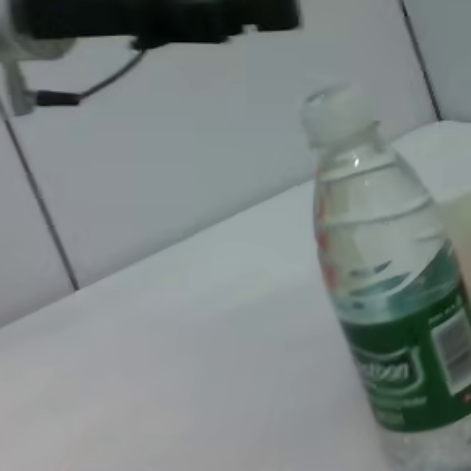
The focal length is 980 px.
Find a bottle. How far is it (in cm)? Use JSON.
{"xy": [404, 336], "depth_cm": 41.7}
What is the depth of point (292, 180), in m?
0.958
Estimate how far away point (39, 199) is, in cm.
86.1
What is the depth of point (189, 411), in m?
0.580
